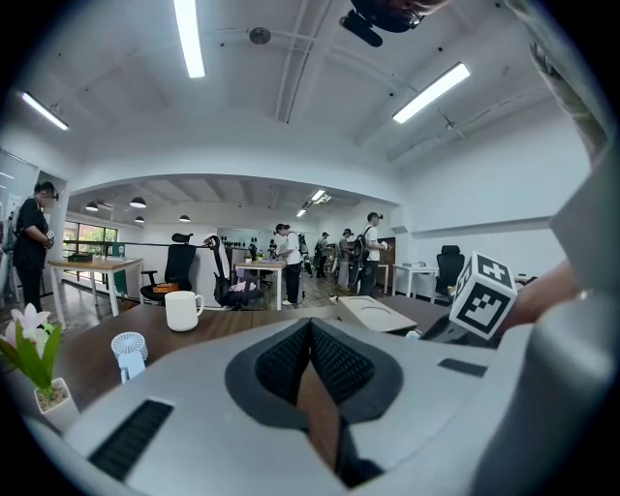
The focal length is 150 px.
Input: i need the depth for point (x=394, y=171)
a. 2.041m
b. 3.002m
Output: b. 3.002m
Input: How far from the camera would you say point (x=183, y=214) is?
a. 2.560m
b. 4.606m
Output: b. 4.606m
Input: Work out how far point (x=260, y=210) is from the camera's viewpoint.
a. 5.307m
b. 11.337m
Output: a. 5.307m
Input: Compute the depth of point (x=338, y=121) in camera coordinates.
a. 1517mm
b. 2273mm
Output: b. 2273mm
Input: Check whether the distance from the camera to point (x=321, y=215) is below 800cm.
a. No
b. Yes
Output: b. Yes
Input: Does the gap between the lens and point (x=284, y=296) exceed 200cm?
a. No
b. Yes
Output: b. Yes
